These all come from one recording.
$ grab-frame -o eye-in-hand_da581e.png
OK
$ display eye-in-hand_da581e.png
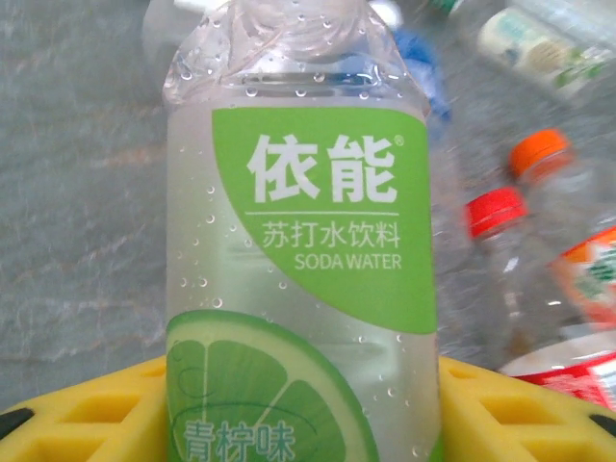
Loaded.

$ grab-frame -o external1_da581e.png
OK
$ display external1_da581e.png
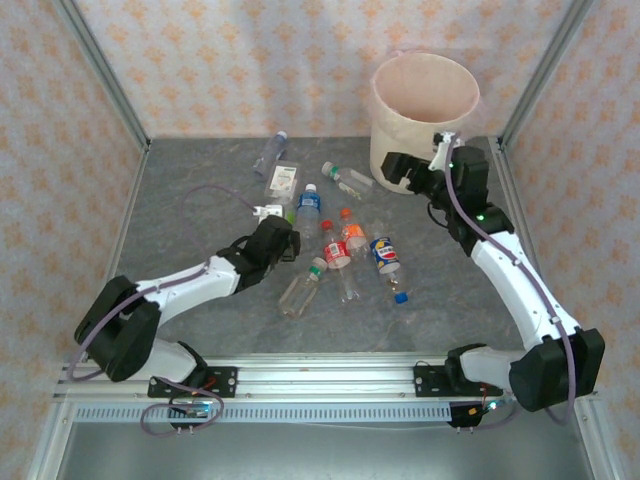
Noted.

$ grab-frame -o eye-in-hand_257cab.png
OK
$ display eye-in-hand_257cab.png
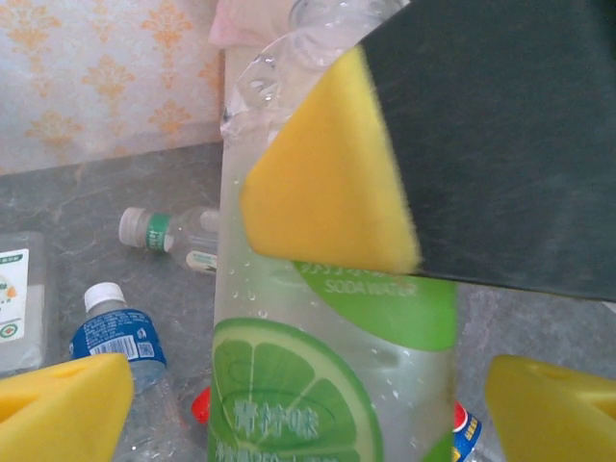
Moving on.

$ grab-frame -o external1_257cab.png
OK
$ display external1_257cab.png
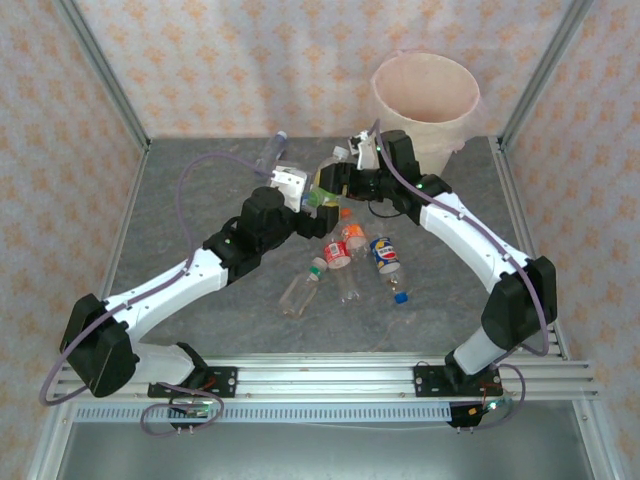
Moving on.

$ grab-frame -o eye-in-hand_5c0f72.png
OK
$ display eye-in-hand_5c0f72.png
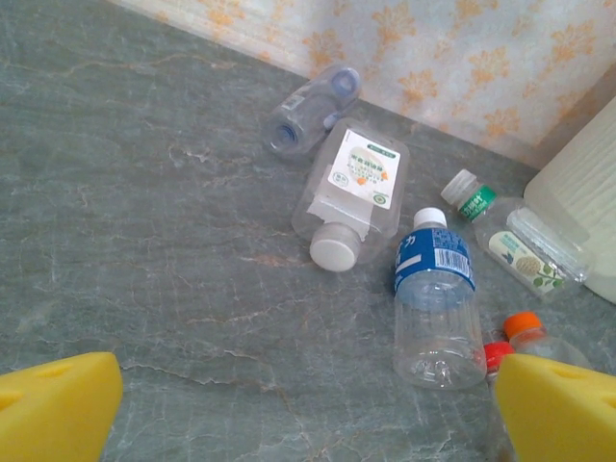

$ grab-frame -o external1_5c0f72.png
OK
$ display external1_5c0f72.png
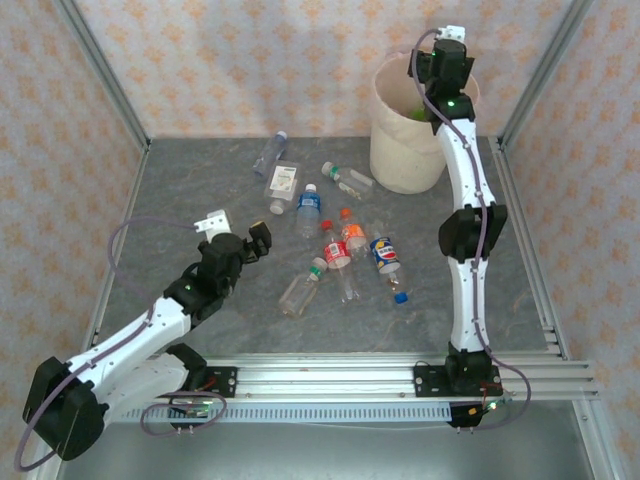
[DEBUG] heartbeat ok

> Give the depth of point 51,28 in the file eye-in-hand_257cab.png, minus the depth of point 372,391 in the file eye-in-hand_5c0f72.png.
10.8 cm.
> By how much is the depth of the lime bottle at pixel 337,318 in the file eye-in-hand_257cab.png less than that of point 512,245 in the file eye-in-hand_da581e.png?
11.7 cm.
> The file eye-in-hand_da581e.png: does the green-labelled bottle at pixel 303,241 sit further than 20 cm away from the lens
Nope.
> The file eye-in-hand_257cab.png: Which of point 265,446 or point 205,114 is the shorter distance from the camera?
Point 265,446.
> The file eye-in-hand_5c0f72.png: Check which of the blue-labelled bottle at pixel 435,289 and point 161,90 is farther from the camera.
Point 161,90.
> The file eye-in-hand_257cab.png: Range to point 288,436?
About 7.3 cm.
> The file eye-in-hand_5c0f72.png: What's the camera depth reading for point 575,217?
About 43.0 cm.
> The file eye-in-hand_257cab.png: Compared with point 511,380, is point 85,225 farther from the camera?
Yep.
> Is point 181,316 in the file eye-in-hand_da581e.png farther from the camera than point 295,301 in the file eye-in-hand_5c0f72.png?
Nope.
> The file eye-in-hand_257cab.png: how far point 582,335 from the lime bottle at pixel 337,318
About 54.1 cm.
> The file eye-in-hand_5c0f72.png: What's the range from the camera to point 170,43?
About 45.7 cm.
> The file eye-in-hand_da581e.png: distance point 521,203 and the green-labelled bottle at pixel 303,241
About 16.8 cm.
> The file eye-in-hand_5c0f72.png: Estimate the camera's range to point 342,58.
About 51.1 cm.
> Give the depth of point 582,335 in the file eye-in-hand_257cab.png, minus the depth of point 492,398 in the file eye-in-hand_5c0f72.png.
16.5 cm.
